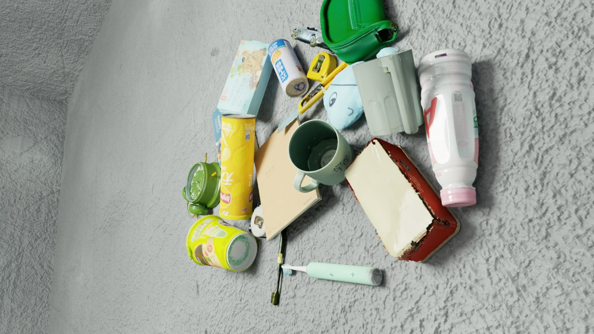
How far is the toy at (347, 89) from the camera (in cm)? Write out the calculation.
Opposite edges: (387, 47), (339, 130)
Actual size across the view ≈ 15.7 cm
Size in pixels = sqrt((387 - 339)^2 + (130 - 47)^2) = 96 px
Focal length ≈ 430 px
Depth = focal length * actual size / size in pixels = 430 * 15.7 / 96 = 70.3 cm
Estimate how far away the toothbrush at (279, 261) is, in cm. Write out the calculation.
Opposite edges: (284, 228), (274, 305)
Actual size across the view ≈ 14.6 cm
Size in pixels = sqrt((284 - 274)^2 + (305 - 228)^2) = 78 px
Depth = focal length * actual size / size in pixels = 430 * 14.6 / 78 = 80.5 cm
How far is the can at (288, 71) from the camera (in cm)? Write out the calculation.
Opposite edges: (276, 40), (300, 96)
Actual size across the view ≈ 12.6 cm
Size in pixels = sqrt((300 - 276)^2 + (96 - 40)^2) = 61 px
Depth = focal length * actual size / size in pixels = 430 * 12.6 / 61 = 88.8 cm
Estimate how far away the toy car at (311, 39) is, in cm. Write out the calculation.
Opposite edges: (292, 30), (330, 51)
Actual size across the view ≈ 8.4 cm
Size in pixels = sqrt((330 - 292)^2 + (51 - 30)^2) = 43 px
Depth = focal length * actual size / size in pixels = 430 * 8.4 / 43 = 84.0 cm
